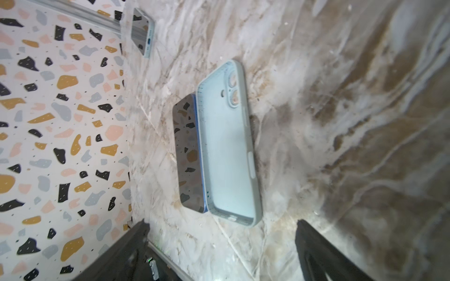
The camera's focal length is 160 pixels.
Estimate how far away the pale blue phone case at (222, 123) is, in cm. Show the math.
Physical size ≈ 15.2 cm
Edges: (215, 70), (235, 221)
Size in pixels = √((235 − 215)² + (221 − 70)²) = 152 px
Depth = focal length × physical size ÷ size in pixels = 160 × 15.2 ÷ 152 = 16.0 cm
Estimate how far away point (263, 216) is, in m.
0.140
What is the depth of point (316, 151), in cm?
10.7
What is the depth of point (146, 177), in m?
0.399
